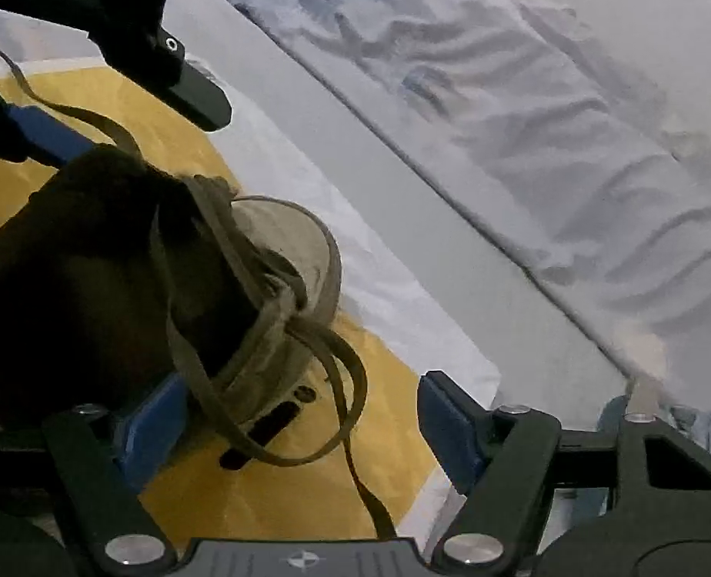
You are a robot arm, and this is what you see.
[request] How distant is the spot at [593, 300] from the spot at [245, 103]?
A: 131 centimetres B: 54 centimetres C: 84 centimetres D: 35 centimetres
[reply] B
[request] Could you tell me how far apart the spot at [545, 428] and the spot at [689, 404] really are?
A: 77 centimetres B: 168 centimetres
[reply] A
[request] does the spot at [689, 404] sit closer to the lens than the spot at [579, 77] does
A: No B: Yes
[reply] B
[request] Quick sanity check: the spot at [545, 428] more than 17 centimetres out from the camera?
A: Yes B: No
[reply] B
